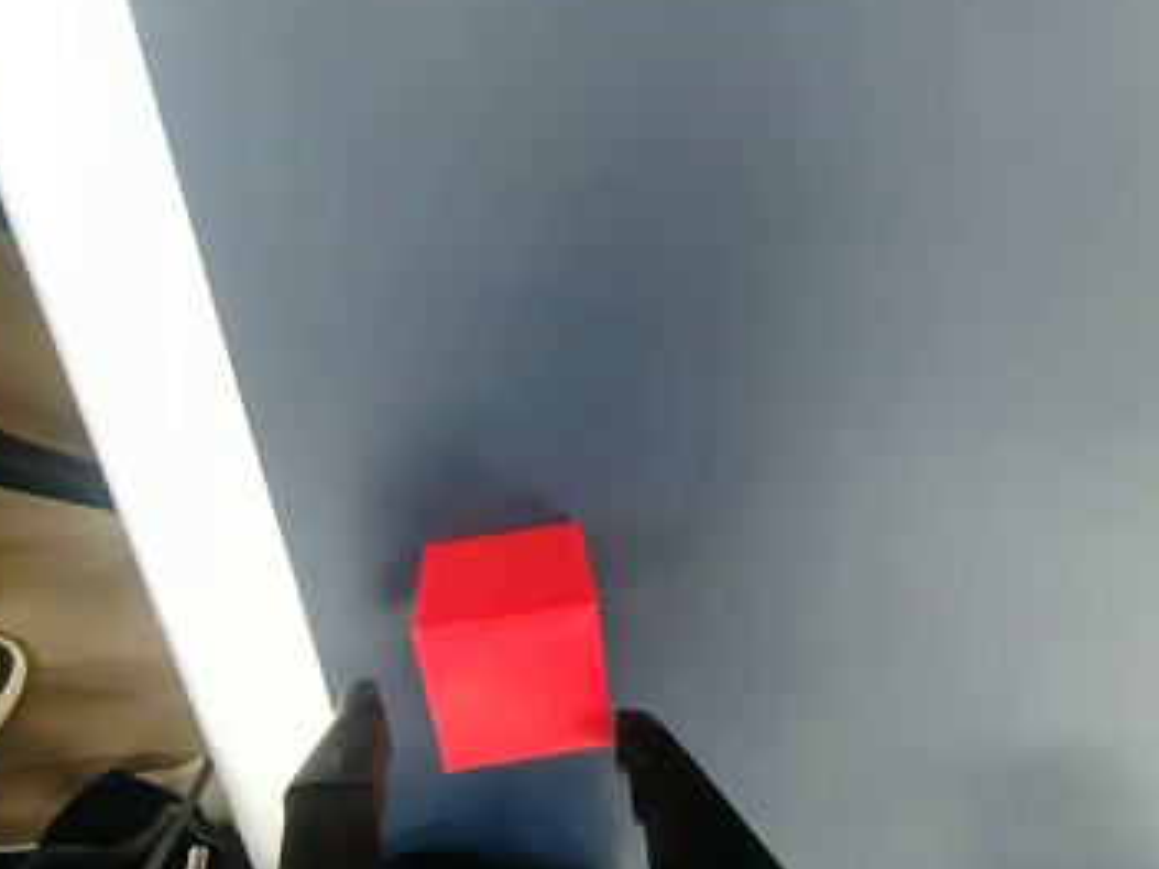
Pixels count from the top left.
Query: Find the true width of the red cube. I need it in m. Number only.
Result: 0.028
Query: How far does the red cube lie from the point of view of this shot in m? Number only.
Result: 0.126
